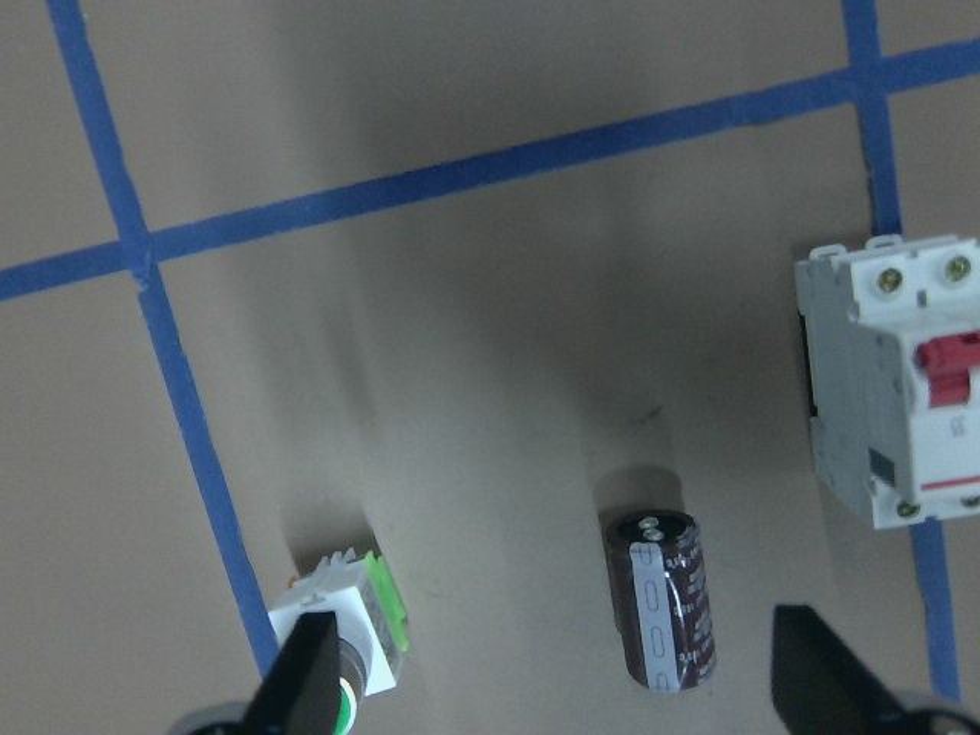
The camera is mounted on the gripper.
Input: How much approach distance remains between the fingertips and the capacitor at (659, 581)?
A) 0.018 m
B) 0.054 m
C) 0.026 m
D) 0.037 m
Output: B
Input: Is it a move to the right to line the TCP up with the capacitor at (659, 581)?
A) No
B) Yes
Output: B
